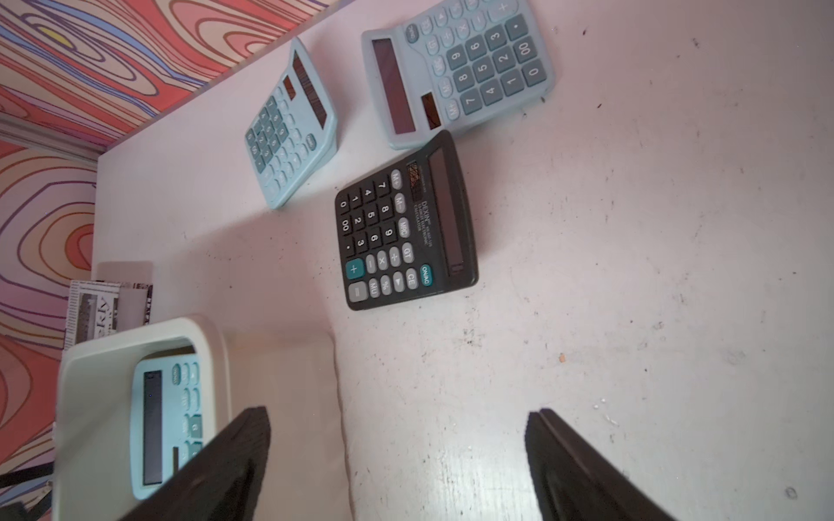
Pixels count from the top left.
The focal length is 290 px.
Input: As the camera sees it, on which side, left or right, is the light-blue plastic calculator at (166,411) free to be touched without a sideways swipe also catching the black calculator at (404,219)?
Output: Left
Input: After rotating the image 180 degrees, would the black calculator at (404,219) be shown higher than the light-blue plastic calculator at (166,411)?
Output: No
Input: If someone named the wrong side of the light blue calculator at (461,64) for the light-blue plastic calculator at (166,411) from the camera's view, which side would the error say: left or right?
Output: Right
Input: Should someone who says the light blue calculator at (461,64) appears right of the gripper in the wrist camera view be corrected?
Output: No
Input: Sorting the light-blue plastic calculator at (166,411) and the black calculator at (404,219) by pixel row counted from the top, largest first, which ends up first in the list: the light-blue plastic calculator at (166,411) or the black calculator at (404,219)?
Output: The light-blue plastic calculator
